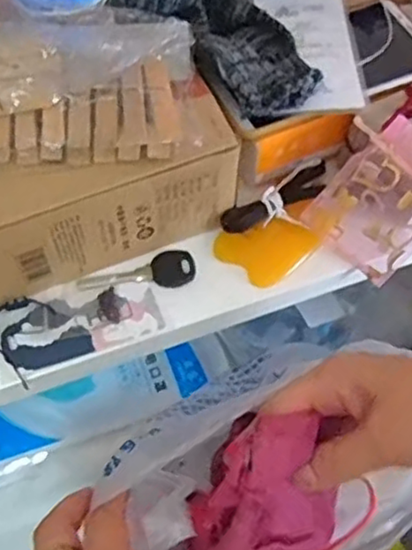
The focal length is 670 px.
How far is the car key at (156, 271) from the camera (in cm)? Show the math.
Opposite edges: (78, 281), (194, 278)
Physical size ≈ 7.5 cm
Size in the image = √((194 − 78)² + (281 − 278)²) = 116 px
Depth = focal length × physical size ÷ size in the image = 670 × 7.5 ÷ 116 = 43.3 cm
